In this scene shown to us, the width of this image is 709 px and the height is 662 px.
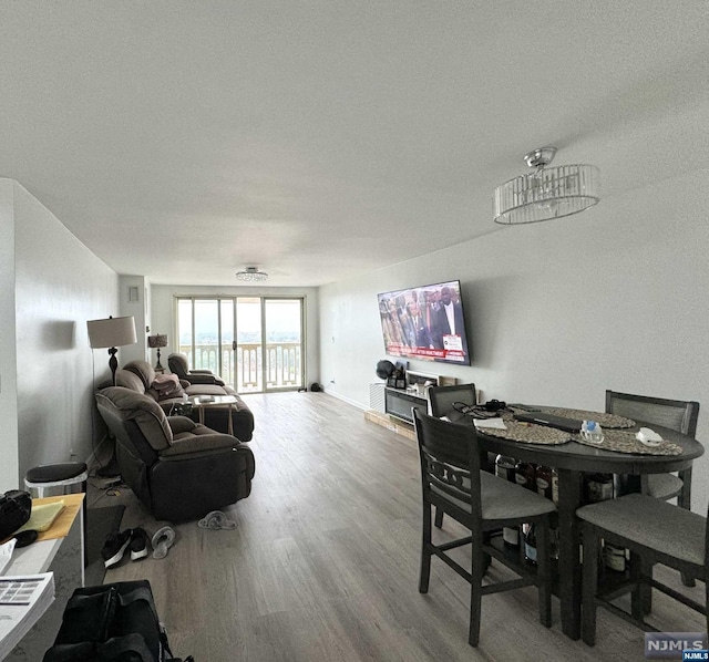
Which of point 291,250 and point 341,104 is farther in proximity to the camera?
point 291,250

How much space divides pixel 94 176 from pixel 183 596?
2388 millimetres

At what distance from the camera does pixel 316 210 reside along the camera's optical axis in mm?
3051

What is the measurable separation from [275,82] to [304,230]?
2208 millimetres

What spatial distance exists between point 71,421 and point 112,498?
0.80 meters

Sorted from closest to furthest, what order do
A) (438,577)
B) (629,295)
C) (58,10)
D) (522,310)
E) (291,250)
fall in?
(58,10) < (438,577) < (629,295) < (522,310) < (291,250)

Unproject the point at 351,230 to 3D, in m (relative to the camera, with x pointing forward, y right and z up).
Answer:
(3.71, -0.03, 0.94)

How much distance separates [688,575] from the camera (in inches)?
54.6

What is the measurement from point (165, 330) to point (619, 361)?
778 cm

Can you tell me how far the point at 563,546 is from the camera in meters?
1.78

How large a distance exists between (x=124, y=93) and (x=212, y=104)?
0.31 meters

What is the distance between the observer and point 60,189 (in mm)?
2559

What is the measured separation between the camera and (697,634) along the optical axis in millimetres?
1749

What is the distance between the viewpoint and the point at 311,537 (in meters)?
2.64

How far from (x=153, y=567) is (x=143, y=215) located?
8.15 ft

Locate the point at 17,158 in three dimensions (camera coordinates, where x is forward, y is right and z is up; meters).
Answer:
(2.07, -1.76, 0.90)

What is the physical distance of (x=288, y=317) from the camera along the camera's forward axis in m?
8.95

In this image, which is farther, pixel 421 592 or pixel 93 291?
pixel 93 291

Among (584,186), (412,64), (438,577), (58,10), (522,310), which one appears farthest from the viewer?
(522,310)

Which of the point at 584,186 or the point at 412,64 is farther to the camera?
the point at 584,186

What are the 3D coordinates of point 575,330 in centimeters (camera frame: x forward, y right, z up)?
(313, 175, 0)

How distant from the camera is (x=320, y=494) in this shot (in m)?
3.32

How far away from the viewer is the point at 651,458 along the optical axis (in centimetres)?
156
